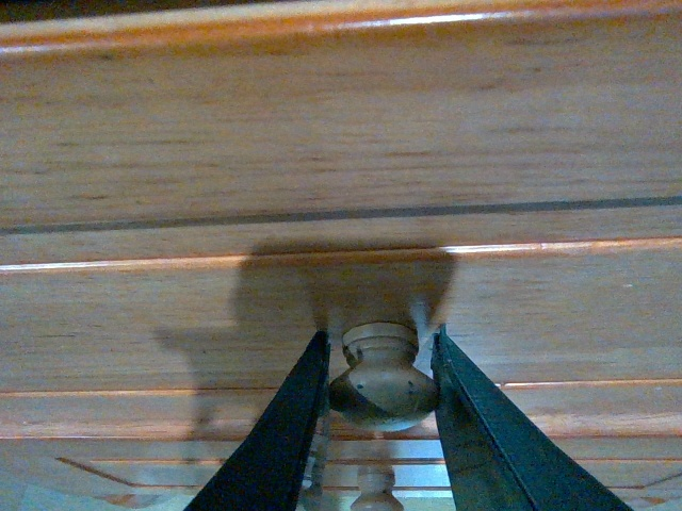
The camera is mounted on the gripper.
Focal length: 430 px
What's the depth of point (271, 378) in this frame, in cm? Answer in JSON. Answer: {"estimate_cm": 12.0}
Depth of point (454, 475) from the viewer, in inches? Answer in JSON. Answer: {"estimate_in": 3.3}
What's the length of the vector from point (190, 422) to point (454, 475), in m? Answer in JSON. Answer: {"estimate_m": 0.109}
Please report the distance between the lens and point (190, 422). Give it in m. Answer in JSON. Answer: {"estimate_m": 0.157}
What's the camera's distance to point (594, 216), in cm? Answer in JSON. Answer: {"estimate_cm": 6.5}
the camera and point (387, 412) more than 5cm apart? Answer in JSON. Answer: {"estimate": true}
